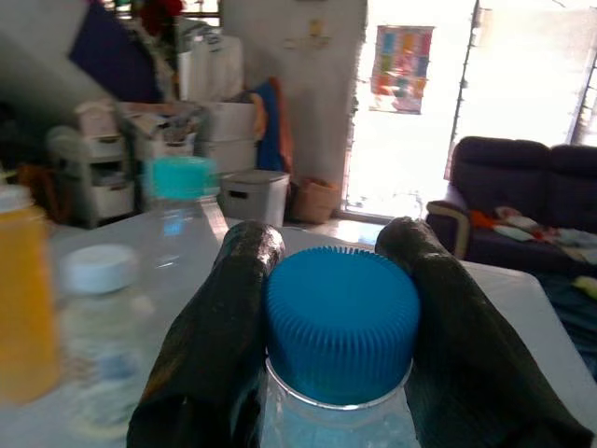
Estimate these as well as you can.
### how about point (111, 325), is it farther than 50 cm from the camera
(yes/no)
No

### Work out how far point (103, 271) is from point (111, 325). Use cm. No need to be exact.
4 cm

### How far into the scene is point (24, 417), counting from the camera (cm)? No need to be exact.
28 cm

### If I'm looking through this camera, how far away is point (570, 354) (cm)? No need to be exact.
41 cm

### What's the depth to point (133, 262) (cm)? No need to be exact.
23 cm

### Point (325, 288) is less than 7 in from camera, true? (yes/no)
Yes

